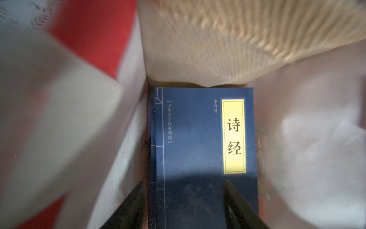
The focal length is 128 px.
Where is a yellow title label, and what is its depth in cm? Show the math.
Pixel: (234, 136)
Opposite edges: (233, 99), (234, 173)
Size in the image = sqrt((234 - 233)**2 + (173 - 99)**2) = 74 px
True size ~ 8.2 cm
Depth = focal length * true size / size in the image = 128 * 8.2 / 74 = 14.2 cm
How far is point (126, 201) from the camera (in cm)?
7.3
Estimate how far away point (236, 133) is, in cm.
15.1
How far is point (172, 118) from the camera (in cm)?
15.0
